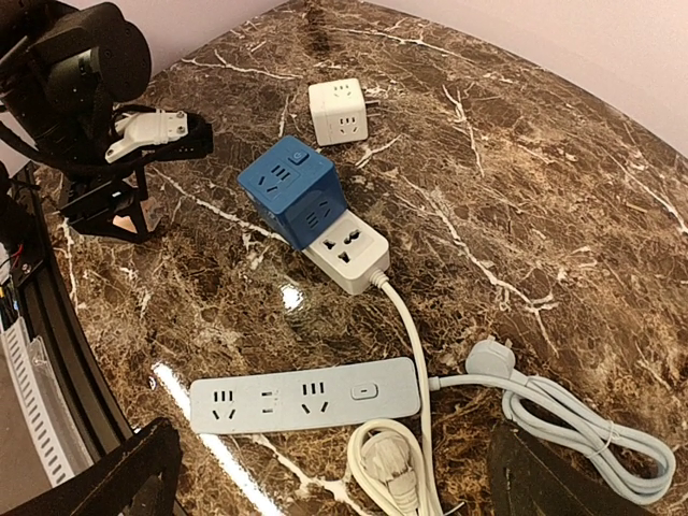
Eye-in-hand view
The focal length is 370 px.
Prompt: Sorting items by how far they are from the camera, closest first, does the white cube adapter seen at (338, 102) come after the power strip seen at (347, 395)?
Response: Yes.

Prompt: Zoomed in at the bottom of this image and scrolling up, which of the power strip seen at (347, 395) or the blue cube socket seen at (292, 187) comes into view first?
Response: The power strip.

